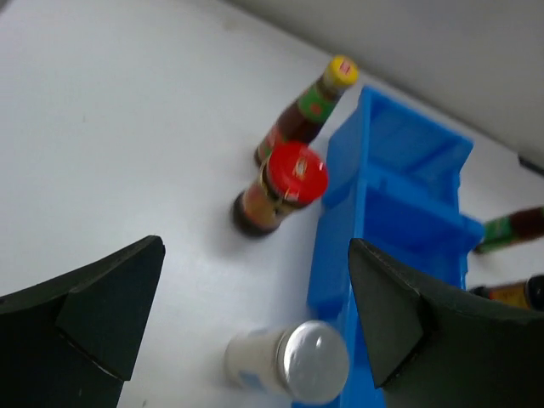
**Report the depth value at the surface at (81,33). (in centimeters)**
Approx. 44.6 cm.

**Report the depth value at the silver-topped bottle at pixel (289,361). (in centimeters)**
Approx. 24.3 cm.

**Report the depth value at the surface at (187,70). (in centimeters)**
Approx. 49.2 cm.

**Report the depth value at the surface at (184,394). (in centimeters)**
Approx. 34.0 cm.

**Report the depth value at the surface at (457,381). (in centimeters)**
Approx. 6.7 cm.

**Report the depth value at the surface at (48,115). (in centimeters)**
Approx. 39.0 cm.

